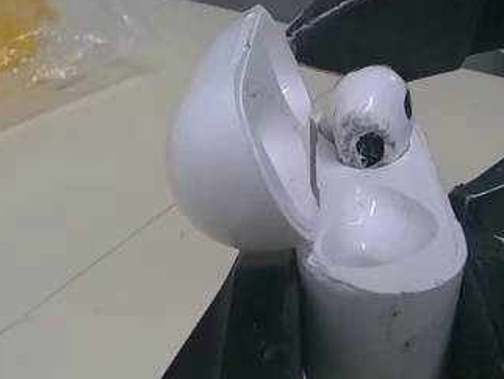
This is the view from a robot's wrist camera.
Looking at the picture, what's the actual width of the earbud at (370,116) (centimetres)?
About 1.2 centimetres, judging by the image.
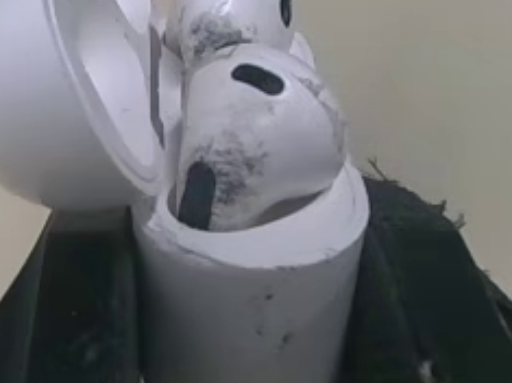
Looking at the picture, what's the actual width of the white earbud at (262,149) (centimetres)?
About 1.3 centimetres, judging by the image.
